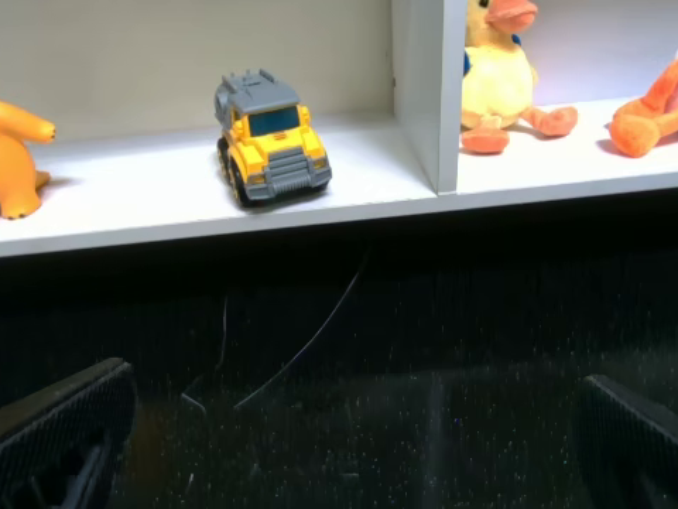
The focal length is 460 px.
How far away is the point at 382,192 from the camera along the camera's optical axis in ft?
1.003

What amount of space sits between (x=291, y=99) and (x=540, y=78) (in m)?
0.251

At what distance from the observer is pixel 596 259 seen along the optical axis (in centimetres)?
37.5

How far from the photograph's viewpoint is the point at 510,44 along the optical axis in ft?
1.135

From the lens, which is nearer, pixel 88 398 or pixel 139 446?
pixel 88 398

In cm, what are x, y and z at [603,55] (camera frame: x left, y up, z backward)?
(-23.2, 17.4, -40.3)

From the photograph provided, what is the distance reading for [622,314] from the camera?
1.056ft

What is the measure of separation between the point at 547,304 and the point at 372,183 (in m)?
0.157

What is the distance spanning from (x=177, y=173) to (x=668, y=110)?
1.194 ft

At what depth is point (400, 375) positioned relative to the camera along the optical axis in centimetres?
29.4

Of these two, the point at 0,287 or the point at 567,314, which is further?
the point at 0,287

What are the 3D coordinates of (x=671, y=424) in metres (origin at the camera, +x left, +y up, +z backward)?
(-0.054, -0.028, -0.074)

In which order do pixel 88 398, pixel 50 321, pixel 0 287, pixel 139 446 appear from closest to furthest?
pixel 88 398 → pixel 139 446 → pixel 50 321 → pixel 0 287

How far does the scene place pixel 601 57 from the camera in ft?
1.324

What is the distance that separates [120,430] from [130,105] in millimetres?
416

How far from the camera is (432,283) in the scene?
37.0cm

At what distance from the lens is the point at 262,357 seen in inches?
12.48
